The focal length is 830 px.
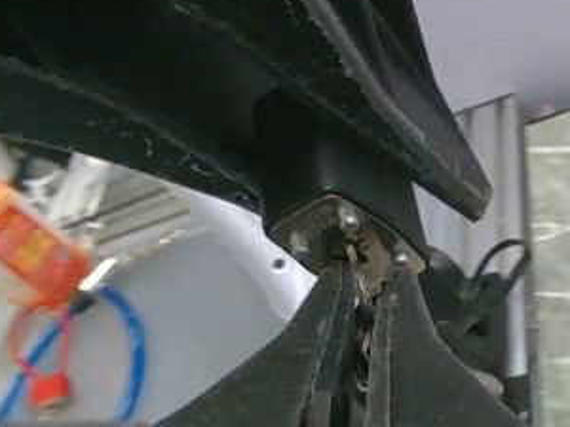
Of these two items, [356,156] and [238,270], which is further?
[238,270]

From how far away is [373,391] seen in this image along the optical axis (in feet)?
0.292

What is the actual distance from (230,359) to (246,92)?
53.1 centimetres

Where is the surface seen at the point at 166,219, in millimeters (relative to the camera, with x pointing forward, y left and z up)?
(895, 122, -5)

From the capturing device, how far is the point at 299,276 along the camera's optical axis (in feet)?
1.298

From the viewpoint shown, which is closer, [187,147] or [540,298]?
[187,147]

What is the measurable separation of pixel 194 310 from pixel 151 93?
62.0 cm

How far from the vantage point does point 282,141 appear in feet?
0.493

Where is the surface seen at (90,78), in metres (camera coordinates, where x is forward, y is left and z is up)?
(0.135, 0.030, 0.021)

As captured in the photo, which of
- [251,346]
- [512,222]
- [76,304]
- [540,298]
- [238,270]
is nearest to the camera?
[540,298]

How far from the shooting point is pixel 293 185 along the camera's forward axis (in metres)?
0.142

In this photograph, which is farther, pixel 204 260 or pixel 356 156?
pixel 204 260

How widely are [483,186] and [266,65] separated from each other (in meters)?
0.059

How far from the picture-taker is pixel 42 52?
13.0cm

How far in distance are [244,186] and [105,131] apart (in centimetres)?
2.8

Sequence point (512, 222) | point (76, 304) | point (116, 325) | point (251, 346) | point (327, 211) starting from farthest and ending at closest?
point (76, 304)
point (116, 325)
point (251, 346)
point (512, 222)
point (327, 211)

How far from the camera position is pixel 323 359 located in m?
0.098

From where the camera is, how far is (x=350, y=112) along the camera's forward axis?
0.143 m

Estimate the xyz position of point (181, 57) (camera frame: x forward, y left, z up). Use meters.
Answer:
(0.158, 0.019, 0.029)

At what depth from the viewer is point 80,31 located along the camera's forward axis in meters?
0.139

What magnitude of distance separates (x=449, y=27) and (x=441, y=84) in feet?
0.201

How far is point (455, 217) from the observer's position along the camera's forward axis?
2.096 ft

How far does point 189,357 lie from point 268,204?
1.916 feet
